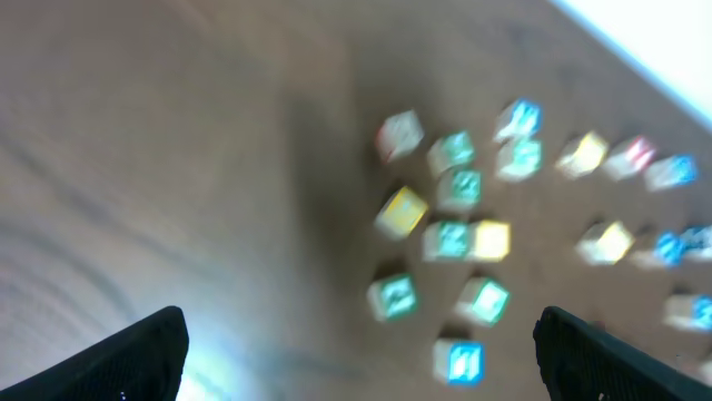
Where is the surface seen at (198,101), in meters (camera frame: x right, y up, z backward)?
(-0.149, 0.092, -0.336)

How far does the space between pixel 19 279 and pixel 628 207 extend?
0.608 metres

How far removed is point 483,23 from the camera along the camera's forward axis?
44.0 centimetres

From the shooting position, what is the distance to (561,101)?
1.454 feet

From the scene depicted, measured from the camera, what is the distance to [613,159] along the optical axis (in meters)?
0.429

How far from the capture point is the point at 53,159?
0.973 ft

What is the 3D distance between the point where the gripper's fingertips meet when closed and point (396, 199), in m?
0.240

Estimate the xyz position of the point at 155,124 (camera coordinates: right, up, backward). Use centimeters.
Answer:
(-18.2, 6.9, -32.2)

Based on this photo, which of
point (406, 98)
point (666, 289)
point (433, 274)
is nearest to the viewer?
point (433, 274)

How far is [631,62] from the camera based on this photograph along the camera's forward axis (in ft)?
1.604

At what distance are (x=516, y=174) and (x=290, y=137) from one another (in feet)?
0.804

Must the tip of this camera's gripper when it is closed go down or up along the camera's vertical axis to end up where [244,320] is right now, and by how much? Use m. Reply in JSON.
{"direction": "down", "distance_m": 0.067}

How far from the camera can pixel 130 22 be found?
13.25 inches

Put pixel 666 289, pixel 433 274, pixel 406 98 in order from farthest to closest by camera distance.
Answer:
pixel 666 289 > pixel 406 98 > pixel 433 274

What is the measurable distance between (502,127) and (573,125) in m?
0.113

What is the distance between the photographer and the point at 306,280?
32.5cm

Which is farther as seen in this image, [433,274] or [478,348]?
[433,274]

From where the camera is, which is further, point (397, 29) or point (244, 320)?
point (397, 29)

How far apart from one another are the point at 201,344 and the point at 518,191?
1.143ft

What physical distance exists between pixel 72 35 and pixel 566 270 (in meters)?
0.539

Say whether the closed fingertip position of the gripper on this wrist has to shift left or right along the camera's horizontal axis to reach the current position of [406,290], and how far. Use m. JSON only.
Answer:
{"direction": "right", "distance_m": 0.043}

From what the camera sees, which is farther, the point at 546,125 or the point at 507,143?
the point at 546,125

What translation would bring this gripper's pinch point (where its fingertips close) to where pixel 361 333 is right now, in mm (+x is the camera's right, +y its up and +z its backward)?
(3, -86, -231)

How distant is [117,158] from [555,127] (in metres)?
0.464

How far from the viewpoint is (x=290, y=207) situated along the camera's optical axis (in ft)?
1.100

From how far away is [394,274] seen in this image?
34.6cm

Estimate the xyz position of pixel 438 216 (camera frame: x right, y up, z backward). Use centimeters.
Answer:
(8.2, -1.6, -37.0)
